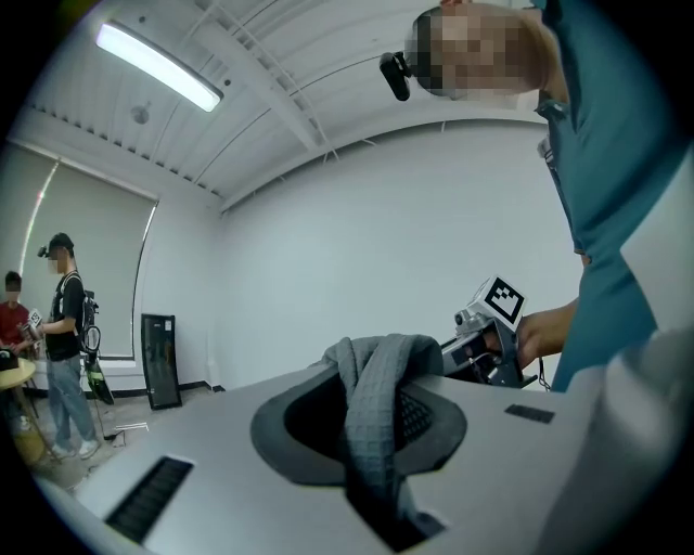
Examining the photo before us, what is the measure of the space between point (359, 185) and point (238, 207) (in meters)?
2.00

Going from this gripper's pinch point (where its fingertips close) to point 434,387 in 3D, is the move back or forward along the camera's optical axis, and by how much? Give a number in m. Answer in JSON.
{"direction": "back", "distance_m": 0.044}

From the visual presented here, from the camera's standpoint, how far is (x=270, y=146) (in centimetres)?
137.0

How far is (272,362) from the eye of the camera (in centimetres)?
132.9

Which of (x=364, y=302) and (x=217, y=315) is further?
(x=217, y=315)

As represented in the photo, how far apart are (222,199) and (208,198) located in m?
0.23

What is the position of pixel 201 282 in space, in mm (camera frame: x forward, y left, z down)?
(1830, 2072, 30)

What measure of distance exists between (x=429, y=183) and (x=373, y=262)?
72.7 cm

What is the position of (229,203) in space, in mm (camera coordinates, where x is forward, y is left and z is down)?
(1963, 1765, -1136)

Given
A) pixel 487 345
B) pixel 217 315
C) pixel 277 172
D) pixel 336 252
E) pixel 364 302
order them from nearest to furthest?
pixel 487 345 → pixel 364 302 → pixel 336 252 → pixel 277 172 → pixel 217 315

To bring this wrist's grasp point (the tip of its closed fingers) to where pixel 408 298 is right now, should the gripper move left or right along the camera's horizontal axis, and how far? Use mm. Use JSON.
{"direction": "right", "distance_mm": 357}

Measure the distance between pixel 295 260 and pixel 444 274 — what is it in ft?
3.84

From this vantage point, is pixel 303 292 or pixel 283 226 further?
pixel 283 226

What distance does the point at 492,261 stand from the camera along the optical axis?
0.79 metres

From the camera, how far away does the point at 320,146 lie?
127.0 centimetres

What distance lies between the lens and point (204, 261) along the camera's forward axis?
74.45 inches

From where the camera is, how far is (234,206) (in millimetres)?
2164

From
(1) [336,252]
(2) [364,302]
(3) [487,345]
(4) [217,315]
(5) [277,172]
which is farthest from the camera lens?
(4) [217,315]

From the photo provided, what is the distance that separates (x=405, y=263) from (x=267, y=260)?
131.9 centimetres

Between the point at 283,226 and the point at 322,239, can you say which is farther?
the point at 283,226

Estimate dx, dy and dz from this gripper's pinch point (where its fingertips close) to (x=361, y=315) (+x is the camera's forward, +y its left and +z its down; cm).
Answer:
(97.4, -7.4, 18.8)

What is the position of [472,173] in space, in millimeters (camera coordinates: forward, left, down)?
(893, -886, -769)

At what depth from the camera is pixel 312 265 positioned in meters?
1.32

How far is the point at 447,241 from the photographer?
0.93 meters

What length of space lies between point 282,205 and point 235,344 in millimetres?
1662

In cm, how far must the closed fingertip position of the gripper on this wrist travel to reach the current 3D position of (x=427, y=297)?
94.7

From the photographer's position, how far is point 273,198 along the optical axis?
5.665ft
